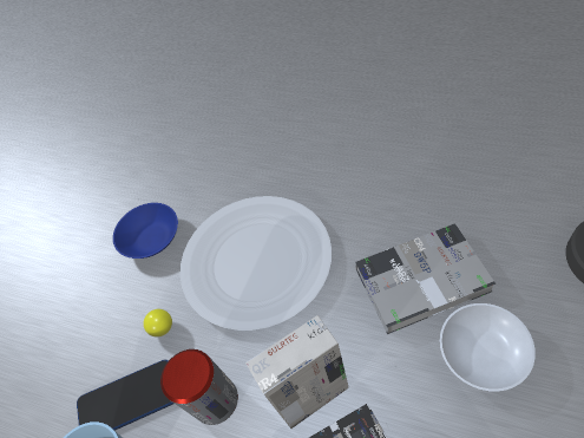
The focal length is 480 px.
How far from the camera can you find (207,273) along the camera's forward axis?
790 mm

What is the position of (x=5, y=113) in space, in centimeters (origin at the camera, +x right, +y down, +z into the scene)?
(-66.7, -24.4, 114.6)

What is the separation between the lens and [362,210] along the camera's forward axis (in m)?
0.820

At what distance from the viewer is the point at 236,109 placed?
3.364 feet

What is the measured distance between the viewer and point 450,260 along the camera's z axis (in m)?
0.709

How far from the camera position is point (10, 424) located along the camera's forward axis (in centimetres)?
70.7

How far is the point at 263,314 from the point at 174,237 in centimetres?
23.8

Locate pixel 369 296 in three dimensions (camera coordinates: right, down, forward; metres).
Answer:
(0.120, 0.119, 0.724)

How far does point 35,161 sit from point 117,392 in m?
0.577

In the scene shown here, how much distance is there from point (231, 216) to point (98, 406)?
0.356 m

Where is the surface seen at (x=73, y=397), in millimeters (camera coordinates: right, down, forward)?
(-321, 263, 714)

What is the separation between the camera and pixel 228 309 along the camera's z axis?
2.432 feet

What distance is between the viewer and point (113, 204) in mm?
924

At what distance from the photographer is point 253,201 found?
0.852m

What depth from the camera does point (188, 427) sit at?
660mm
